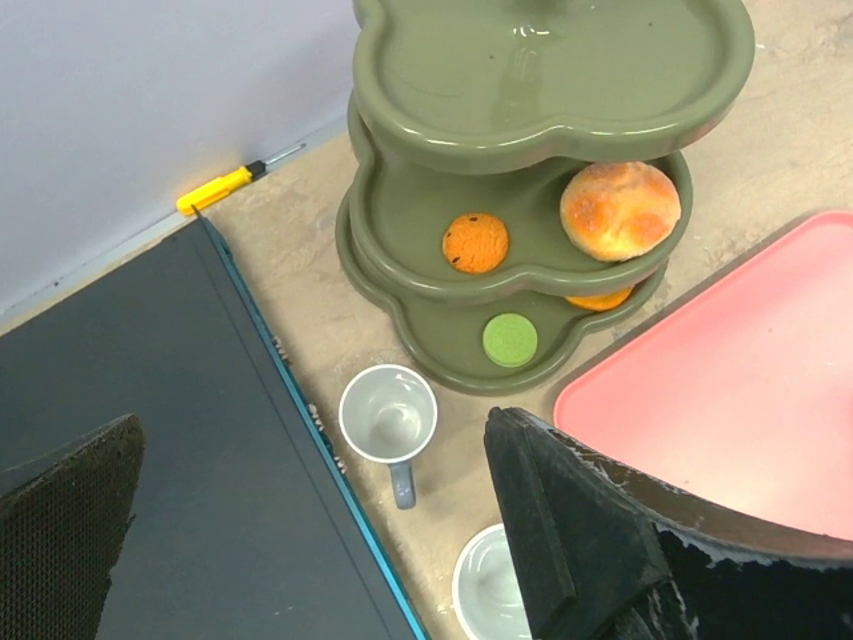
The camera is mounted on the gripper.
Would a gripper nudging the bun straight to the image's closest side edge push it left or right? right
If a line-scan sensor read this frame column by column starting from the left edge, which would it capture first, the orange round at 475,240 or the bun? the orange round
